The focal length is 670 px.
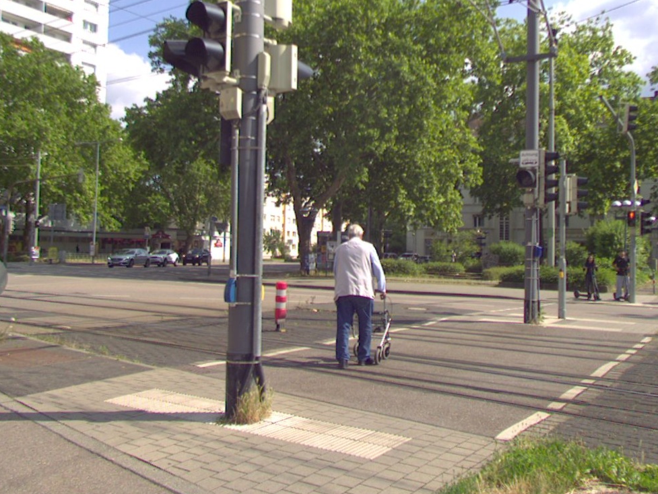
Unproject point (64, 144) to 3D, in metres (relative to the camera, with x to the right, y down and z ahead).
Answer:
(-24.74, -9.32, 62.17)

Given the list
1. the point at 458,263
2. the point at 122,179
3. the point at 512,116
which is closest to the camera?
the point at 458,263

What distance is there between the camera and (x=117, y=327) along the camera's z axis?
39.6 ft

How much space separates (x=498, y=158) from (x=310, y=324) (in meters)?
47.3

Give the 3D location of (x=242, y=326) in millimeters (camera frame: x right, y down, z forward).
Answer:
(-1627, 1448, 12781)

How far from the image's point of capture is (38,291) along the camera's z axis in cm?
2293

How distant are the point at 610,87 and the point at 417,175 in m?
33.1

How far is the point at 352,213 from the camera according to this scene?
252ft

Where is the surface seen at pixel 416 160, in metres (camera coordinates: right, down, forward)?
(4.70, -4.52, 35.94)

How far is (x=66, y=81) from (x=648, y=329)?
59.8 meters

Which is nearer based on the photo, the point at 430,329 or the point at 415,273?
the point at 430,329

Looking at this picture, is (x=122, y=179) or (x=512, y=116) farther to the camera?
(x=122, y=179)

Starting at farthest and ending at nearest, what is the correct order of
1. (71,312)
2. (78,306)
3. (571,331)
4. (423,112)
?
1. (423,112)
2. (78,306)
3. (71,312)
4. (571,331)

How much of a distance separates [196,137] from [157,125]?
18.8ft

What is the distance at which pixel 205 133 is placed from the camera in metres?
35.0

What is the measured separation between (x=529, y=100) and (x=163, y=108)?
106 ft

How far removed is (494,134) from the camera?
59.3 meters

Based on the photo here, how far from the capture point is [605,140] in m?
59.6

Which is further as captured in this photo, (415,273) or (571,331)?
(415,273)

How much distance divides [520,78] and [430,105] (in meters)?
31.6

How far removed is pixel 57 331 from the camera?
1151cm

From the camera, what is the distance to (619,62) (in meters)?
63.4

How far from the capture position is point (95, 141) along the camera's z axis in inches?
2433
